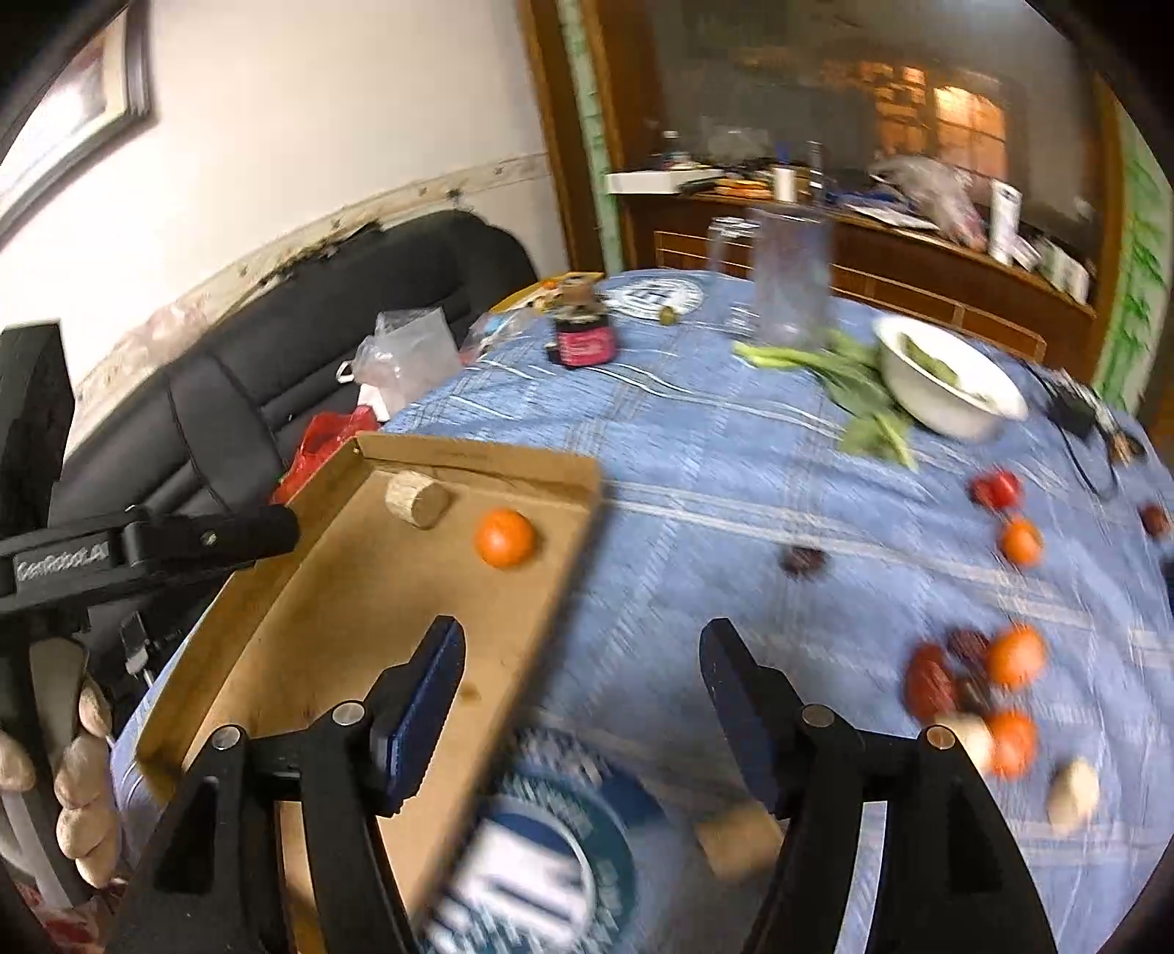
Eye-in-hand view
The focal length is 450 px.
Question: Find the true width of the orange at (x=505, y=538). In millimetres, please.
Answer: Side to side, the width of the orange at (x=505, y=538) is about 35 mm.

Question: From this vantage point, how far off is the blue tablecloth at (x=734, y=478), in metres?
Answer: The distance from the camera to the blue tablecloth at (x=734, y=478) is 0.281 m.

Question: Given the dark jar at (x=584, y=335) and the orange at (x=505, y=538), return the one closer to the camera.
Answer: Looking at the dark jar at (x=584, y=335) and the orange at (x=505, y=538), what sits nearer the lens is the orange.

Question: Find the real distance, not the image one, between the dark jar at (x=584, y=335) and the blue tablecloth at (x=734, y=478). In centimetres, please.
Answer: The distance separating the dark jar at (x=584, y=335) and the blue tablecloth at (x=734, y=478) is roughly 20.2 cm.

